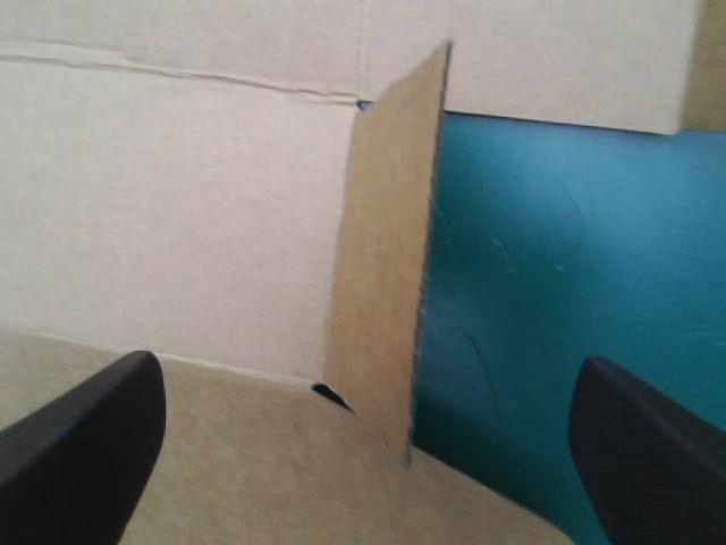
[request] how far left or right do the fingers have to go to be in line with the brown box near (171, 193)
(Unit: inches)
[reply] 2.9 in left
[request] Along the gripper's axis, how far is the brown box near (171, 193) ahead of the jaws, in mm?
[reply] Approx. 103 mm
